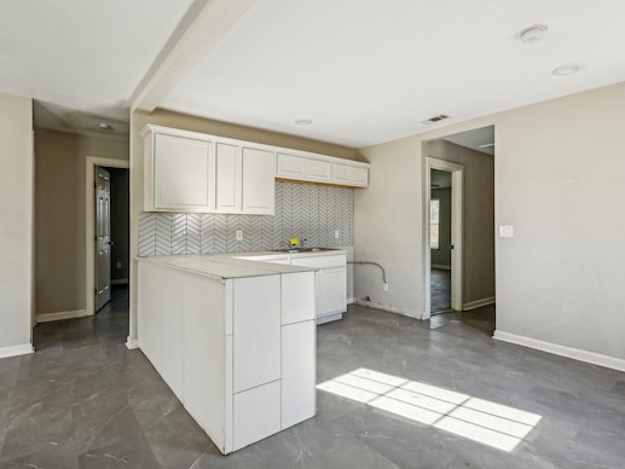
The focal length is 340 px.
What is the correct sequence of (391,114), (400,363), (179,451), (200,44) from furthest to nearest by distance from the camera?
(391,114) > (400,363) > (200,44) > (179,451)

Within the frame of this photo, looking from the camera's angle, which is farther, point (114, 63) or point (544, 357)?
point (544, 357)

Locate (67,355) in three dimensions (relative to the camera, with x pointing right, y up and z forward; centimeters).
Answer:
(-226, -112, 302)

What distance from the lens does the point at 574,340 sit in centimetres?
323

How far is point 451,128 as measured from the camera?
4.17 meters

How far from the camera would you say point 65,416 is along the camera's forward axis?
2.05 meters

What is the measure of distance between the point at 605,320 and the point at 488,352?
0.97 meters

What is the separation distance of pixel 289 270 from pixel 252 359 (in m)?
0.55

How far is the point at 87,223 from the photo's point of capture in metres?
4.40

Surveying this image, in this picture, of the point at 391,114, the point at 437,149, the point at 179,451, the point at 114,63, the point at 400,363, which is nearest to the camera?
the point at 179,451

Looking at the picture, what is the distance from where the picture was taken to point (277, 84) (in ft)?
9.69

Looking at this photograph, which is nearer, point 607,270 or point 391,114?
point 607,270

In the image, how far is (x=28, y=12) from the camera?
1.90 meters

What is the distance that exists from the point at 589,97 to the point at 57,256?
19.8ft

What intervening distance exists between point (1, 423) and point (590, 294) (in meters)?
4.56

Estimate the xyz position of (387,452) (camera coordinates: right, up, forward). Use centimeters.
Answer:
(39, -115, 180)

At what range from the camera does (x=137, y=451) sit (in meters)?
1.74

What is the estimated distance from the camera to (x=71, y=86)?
9.55 ft

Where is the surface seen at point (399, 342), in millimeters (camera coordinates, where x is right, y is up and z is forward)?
(896, -1123, 3561)

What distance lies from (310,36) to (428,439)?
2.55m

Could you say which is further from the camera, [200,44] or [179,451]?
[200,44]

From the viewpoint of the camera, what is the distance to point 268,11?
1.96 meters

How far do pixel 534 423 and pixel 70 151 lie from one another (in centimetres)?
548
